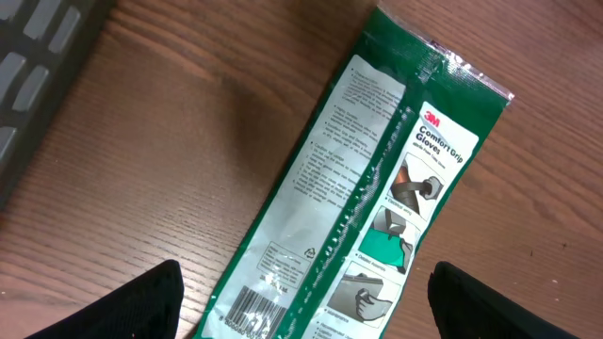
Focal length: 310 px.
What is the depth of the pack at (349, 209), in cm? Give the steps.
Physical size ~ 12.8 cm
Edges: (283, 172), (419, 248)
Size in pixels = sqrt((419 - 283)**2 + (248 - 172)**2) = 156 px
Distance from the camera = focal length * physical size / size in pixels = 310 * 12.8 / 156 = 25.4 cm
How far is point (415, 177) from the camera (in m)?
0.24
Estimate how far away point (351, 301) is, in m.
0.23
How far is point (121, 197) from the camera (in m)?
0.22
